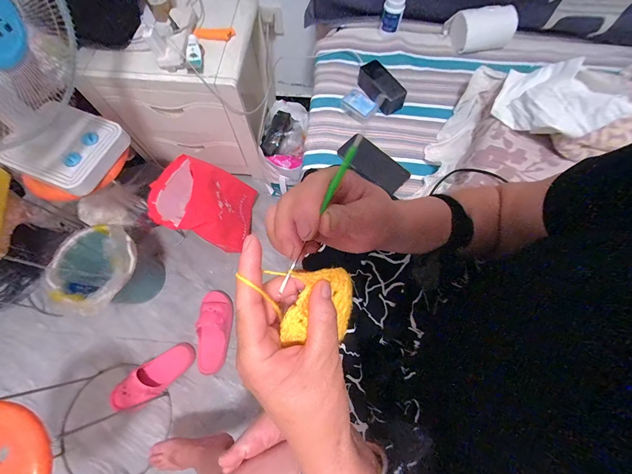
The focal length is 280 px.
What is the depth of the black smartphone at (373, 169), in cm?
64.3
